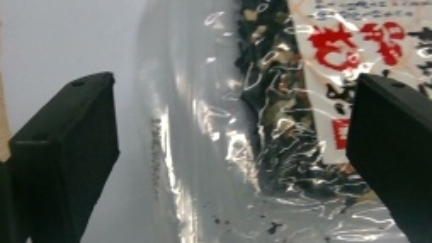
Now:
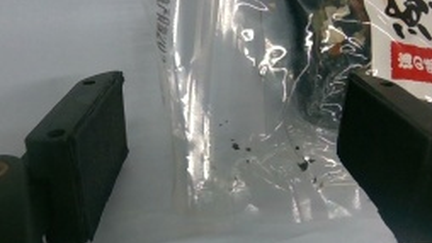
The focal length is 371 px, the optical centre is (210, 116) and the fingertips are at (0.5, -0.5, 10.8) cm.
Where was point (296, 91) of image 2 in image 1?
[257, 173]
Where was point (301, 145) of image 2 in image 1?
[267, 213]
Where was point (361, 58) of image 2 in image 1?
[309, 137]
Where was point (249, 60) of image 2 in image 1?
[217, 155]
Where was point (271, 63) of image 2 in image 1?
[234, 154]
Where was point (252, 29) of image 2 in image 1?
[218, 132]
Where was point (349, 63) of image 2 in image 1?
[299, 143]
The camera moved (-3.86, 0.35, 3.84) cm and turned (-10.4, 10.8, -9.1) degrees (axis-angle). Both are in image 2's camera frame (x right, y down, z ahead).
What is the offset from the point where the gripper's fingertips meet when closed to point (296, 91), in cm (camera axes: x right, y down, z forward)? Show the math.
In image 1: (257, 173)
Lens distortion: small
Without the rotation = (257, 173) rotated by (10.4, -10.8, 9.1) degrees = (183, 106)
Parallax in x = 183 - 296 = -113 px
Pixels from centre = 183 - 210 = -27 px
Depth = (focal length × move right - pixels from centre × move ahead) / parallax = (371 × (-3.86) - (-27) × 3.84) / (-113) = (-1432.06 - (-103.68)) / (-113) = -1328.38 / (-113) = 11.8 cm
Right of the camera = (x - centre x) × depth / focal length = (296 - 210) × 11.8 / 371 = 2.7 cm
Down from the camera = (y - centre y) × depth / focal length = (91 - 116) × 11.8 / 371 = -0.8 cm
From the fingertips = (right, down, depth) - fingertips = (2.7, -0.8, 11.8) - (0.5, -0.5, 10.8) = (2.2, -0.3, 1.0) cm
Would closing now pinch that exact spot? maybe
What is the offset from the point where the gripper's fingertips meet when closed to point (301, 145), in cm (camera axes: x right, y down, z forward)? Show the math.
In image 1: (267, 213)
Lens distortion: small
Without the rotation = (267, 213) rotated by (10.4, -10.8, 9.1) degrees = (186, 145)
Parallax in x = 186 - 301 = -115 px
Pixels from centre = 186 - 210 = -24 px
Depth = (focal length × move right - pixels from centre × move ahead) / parallax = (371 × (-3.86) - (-24) × 3.84) / (-115) = (-1432.06 - (-92.16)) / (-115) = -1339.9 / (-115) = 11.7 cm
Right of the camera = (x - centre x) × depth / focal length = (301 - 210) × 11.7 / 371 = 2.9 cm
Down from the camera = (y - centre y) × depth / focal length = (145 - 116) × 11.7 / 371 = 0.9 cm
From the fingertips = (right, down, depth) - fingertips = (2.9, 0.9, 11.7) - (0.5, -0.5, 10.8) = (2.4, 1.4, 0.9) cm
Would closing now pinch that exact spot? maybe
